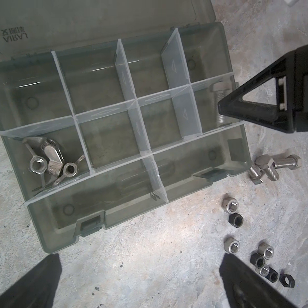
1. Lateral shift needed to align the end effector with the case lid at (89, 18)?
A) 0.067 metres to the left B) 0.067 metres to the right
A
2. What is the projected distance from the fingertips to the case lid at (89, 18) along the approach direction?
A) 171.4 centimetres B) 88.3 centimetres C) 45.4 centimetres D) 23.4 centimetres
D
